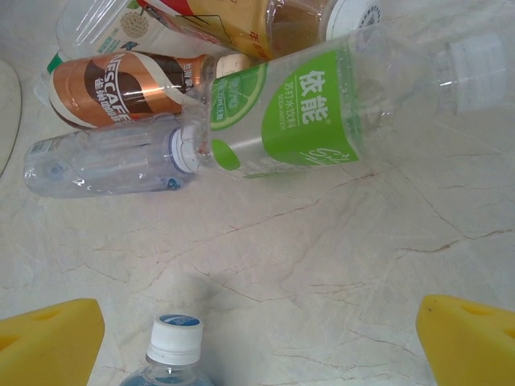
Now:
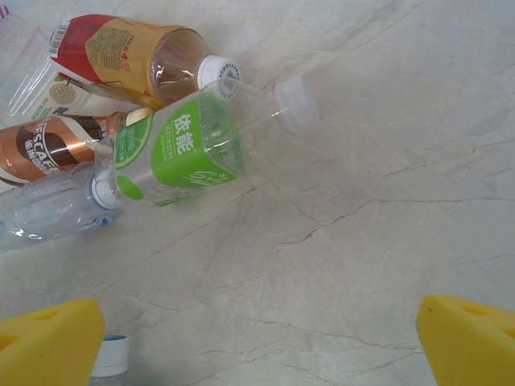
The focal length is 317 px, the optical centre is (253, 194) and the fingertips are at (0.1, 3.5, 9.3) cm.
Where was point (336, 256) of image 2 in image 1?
[484, 281]
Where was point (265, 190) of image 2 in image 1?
[389, 179]
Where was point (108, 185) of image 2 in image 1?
[192, 146]
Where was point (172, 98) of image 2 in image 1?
[281, 45]
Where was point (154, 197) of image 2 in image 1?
[250, 169]
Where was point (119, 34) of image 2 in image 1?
out of view
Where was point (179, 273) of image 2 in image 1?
[262, 259]
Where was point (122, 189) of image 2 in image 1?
[216, 155]
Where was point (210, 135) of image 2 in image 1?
[353, 104]
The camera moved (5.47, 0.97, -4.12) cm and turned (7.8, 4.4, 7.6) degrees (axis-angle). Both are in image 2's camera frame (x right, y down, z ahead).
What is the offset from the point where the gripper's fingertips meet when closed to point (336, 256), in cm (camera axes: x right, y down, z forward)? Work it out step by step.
Same point in image 1: (484, 281)
Lens distortion: small
Corrected for the turn = (484, 281) rotated by (-7.8, -4.4, -7.6) degrees = (469, 293)
Parallax in x = 469 - 336 = 133 px
Pixels from centre = 469 - 253 = 216 px
Depth = (focal length × move right - pixels from centre × move ahead) / parallax = (317 × 5.47 - 216 × (-4.12)) / 133 = (1733.99 - (-889.92)) / 133 = 2623.91 / 133 = 19.7 cm
Right of the camera = (x - centre x) × depth / focal length = (336 - 253) × 19.7 / 317 = 5.2 cm
Down from the camera = (y - centre y) × depth / focal length = (256 - 194) × 19.7 / 317 = 3.9 cm
Offset = (right, down, depth) - fingertips = (5.2, 3.9, 19.7) - (0.1, 3.5, 9.3) = (5.1, 0.4, 10.4) cm
Between the fingers? no
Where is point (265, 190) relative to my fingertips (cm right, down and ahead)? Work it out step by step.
Same point in image 1: (389, 179)
Lens distortion: small
Corrected for the turn = (389, 179) rotated by (-7.8, -4.4, -7.6) degrees = (361, 206)
Parallax in x = 361 - 265 = 96 px
Pixels from centre = 361 - 253 = 108 px
Depth = (focal length × move right - pixels from centre × move ahead) / parallax = (317 × 5.47 - 108 × (-4.12)) / 96 = (1733.99 - (-444.96)) / 96 = 2178.95 / 96 = 22.7 cm
Right of the camera = (x - centre x) × depth / focal length = (265 - 253) × 22.7 / 317 = 0.9 cm
Down from the camera = (y - centre y) × depth / focal length = (190 - 194) × 22.7 / 317 = -0.3 cm
Offset = (right, down, depth) - fingertips = (0.9, -0.3, 22.7) - (0.1, 3.5, 9.3) = (0.8, -3.8, 13.4) cm
Between the fingers? no
